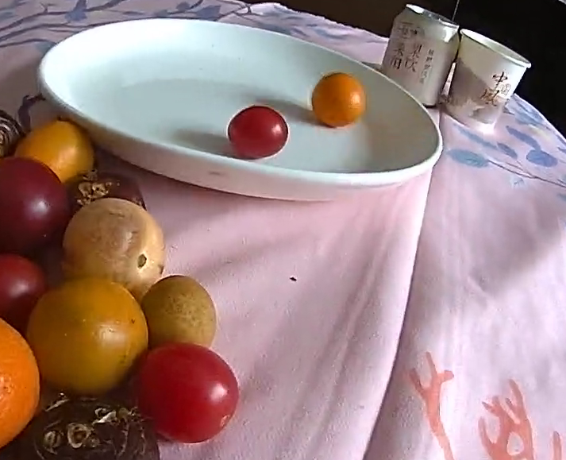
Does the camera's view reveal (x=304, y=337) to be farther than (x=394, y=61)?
No

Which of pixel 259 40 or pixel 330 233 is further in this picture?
pixel 259 40

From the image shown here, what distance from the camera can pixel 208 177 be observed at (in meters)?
0.215

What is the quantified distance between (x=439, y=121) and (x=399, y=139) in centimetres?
13.4

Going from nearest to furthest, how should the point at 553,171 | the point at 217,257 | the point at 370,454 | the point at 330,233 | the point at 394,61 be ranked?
1. the point at 370,454
2. the point at 217,257
3. the point at 330,233
4. the point at 553,171
5. the point at 394,61

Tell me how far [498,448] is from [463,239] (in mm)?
132

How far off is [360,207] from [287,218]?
0.157 ft

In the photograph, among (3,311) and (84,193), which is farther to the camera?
(84,193)

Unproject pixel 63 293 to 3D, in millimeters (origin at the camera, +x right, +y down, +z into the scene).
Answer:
(-64, 17, 133)

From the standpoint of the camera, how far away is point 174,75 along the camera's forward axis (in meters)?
0.351

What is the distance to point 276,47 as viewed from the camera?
0.405 meters

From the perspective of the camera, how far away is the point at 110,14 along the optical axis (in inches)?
20.05

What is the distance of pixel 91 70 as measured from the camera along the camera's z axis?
0.309m

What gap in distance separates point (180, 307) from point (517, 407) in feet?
0.473

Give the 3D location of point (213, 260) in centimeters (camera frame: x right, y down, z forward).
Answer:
(-3.0, 1.3, 20.7)

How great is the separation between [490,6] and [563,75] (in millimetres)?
233

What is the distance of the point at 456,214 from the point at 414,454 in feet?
0.575

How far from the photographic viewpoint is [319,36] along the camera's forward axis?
22.19 inches

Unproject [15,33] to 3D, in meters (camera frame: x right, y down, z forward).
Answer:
(-0.250, -0.211, 0.410)

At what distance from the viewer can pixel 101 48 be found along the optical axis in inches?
12.89

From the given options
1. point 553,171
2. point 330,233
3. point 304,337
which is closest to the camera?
point 304,337

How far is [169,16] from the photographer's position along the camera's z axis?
1.728 feet

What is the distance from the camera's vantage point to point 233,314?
0.184 m
